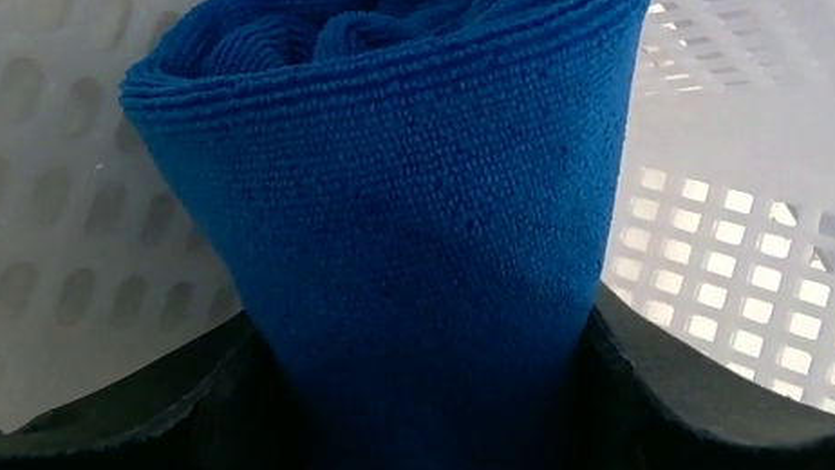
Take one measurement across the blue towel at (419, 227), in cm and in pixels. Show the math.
Actual span ≈ 5.5 cm
Edge pixels: (181, 199), (604, 250)
Apparent span = sqrt((604 - 181)^2 + (250 - 199)^2) = 426 px
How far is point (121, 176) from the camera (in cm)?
12.3
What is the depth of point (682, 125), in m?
0.229
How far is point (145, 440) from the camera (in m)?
0.061
